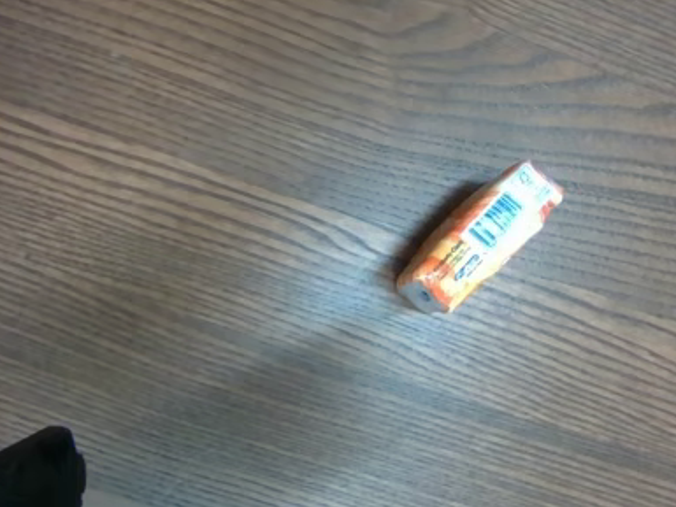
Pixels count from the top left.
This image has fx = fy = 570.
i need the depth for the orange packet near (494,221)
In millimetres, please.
The depth is 247 mm.
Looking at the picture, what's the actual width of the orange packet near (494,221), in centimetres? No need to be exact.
Something like 3 cm.
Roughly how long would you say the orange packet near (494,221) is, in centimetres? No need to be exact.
It's about 8 cm long.
